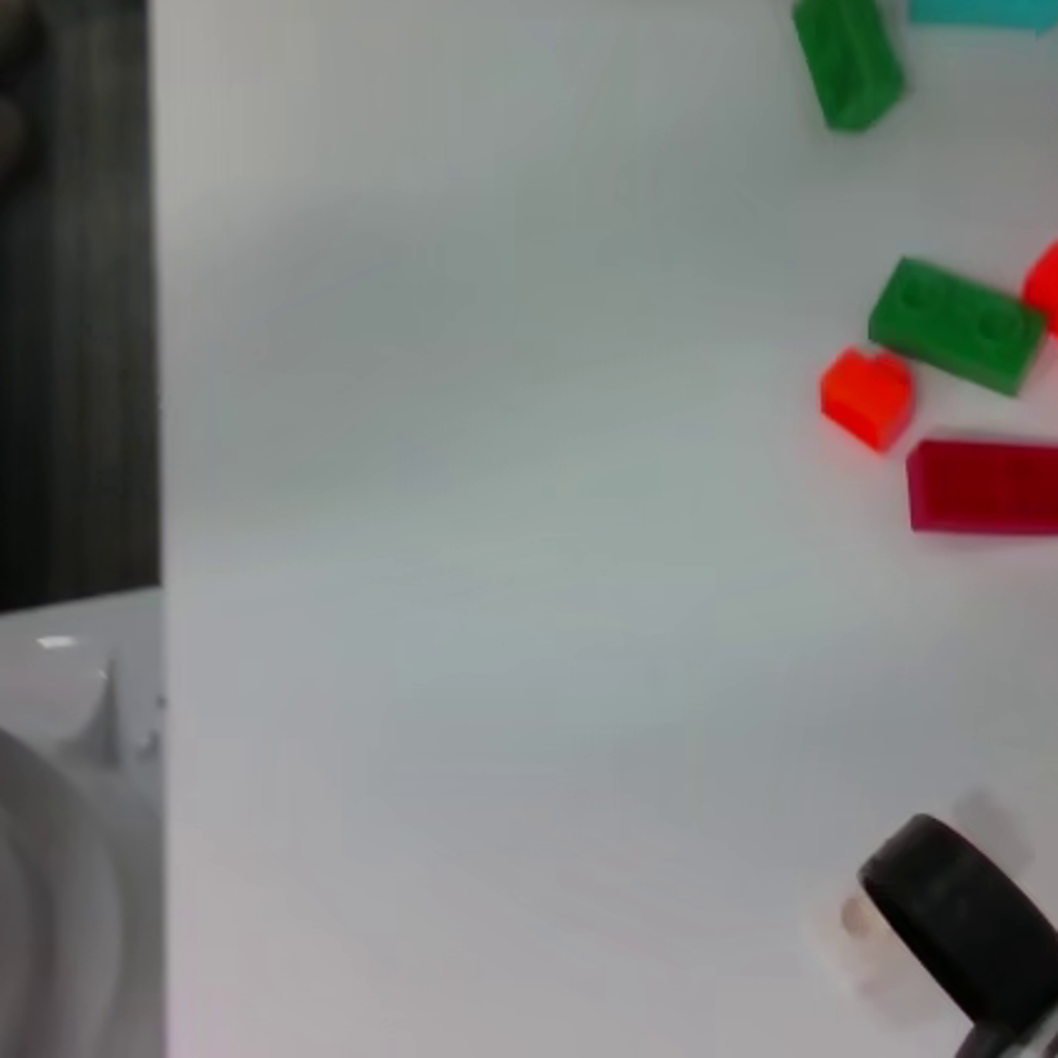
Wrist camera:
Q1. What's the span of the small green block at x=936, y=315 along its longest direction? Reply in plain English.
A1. It measures roughly 3 cm.

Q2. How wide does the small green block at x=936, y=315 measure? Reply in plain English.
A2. The small green block at x=936, y=315: about 2 cm.

